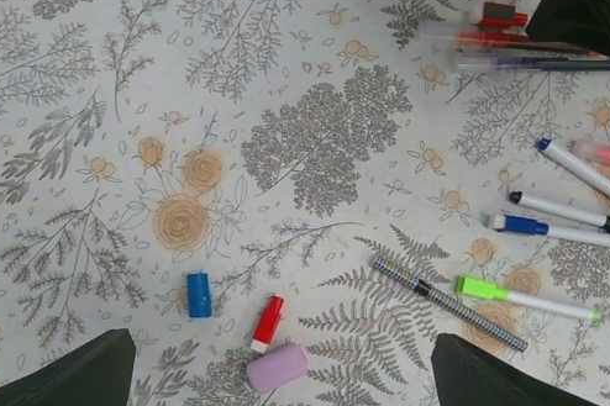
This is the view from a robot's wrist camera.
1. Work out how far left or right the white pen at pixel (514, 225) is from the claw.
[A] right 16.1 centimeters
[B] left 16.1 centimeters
[A]
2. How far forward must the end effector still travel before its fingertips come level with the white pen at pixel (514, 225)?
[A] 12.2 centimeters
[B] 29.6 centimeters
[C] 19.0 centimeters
[C]
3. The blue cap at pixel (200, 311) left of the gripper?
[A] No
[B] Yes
[B]
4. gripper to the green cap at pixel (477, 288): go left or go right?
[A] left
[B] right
[B]
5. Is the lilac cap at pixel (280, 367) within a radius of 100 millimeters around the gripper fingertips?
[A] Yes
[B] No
[B]
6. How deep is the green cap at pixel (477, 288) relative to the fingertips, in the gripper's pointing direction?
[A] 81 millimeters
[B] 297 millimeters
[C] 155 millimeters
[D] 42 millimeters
[C]
